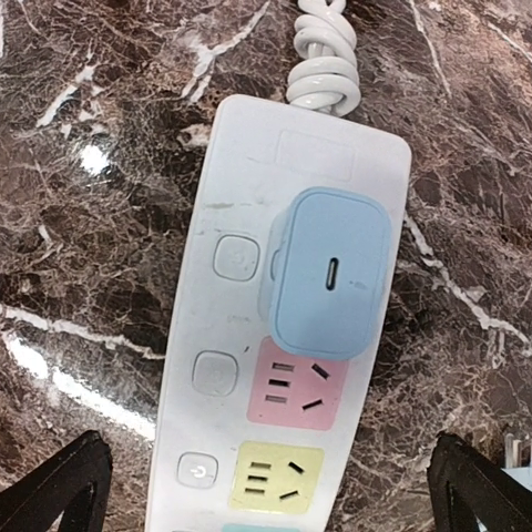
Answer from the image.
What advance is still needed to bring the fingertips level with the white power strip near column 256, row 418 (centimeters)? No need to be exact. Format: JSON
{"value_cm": 3}
